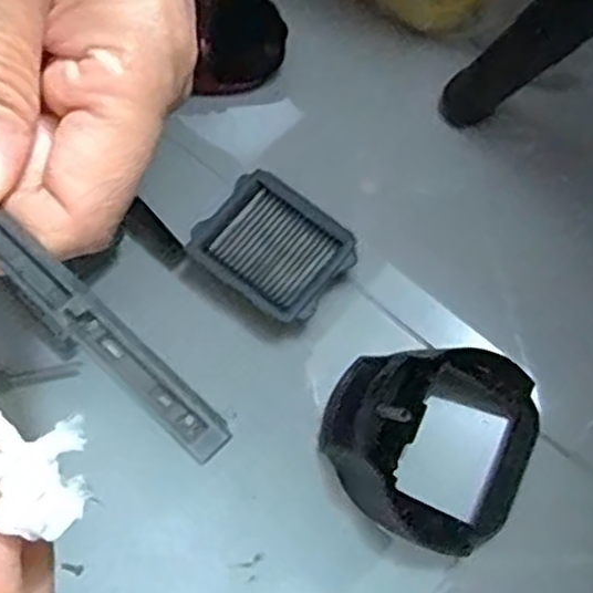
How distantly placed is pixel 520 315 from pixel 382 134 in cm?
20.4

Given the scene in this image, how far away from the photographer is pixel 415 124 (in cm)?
67.4

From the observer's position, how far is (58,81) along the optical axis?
17.5 cm

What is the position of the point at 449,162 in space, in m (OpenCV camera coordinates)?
(0.134, -0.117, 0.673)

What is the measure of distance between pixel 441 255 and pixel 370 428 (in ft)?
1.078

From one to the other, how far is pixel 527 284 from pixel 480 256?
0.163 ft

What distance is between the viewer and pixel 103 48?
0.170 meters

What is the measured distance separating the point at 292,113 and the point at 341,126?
0.050 metres

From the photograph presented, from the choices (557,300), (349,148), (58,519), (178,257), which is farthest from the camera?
(349,148)

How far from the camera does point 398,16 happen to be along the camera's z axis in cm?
52.2

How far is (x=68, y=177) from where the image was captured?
17.2 centimetres

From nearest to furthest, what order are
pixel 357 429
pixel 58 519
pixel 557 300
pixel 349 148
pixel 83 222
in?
pixel 58 519
pixel 83 222
pixel 357 429
pixel 557 300
pixel 349 148

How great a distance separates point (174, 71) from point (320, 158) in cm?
56.6

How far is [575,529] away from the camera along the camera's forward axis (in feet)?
1.435

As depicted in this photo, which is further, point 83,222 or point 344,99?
point 344,99

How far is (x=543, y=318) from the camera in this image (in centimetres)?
66.5

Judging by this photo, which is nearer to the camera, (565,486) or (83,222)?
(83,222)

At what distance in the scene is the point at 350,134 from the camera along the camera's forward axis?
2.335 ft

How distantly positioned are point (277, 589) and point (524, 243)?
37.0 cm

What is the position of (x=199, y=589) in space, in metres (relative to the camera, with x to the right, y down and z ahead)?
(-0.055, 0.167, 0.436)

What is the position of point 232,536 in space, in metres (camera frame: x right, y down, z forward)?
(-0.037, 0.139, 0.444)

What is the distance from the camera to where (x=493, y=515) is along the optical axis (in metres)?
0.414

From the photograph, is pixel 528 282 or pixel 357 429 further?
pixel 528 282
